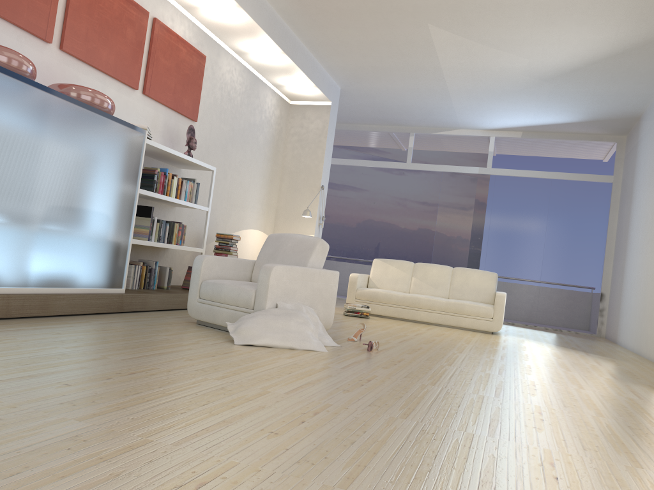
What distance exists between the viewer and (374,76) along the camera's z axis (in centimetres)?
864

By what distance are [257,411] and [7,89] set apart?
2.68 meters

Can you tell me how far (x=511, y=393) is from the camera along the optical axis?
3325 millimetres

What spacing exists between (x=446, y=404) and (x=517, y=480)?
0.99m

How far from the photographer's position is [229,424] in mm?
1999

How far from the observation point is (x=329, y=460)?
1760 millimetres

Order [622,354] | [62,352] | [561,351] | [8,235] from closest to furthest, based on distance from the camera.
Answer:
[62,352] < [8,235] < [561,351] < [622,354]

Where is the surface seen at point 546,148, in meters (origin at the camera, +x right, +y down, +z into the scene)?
(4.36, -1.91, 11.25)

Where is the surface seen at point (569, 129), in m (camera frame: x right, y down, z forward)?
(4.31, -2.05, 10.07)

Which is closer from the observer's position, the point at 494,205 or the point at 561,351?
the point at 561,351

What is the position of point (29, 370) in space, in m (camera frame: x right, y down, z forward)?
(-1.27, 0.53, 2.41)

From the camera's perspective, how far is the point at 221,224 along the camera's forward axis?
757 centimetres

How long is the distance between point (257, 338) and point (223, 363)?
781mm

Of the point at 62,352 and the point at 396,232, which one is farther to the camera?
the point at 396,232

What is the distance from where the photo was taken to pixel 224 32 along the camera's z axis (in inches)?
267

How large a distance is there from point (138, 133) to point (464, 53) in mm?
4525

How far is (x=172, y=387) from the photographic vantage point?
2.43 meters

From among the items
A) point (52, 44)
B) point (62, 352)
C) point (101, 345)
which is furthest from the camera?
point (52, 44)

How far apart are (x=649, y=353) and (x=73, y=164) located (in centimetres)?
647

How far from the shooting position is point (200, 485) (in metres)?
1.45

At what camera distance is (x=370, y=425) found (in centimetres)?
223

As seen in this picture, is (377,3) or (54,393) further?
(377,3)

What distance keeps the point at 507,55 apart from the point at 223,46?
3609 millimetres
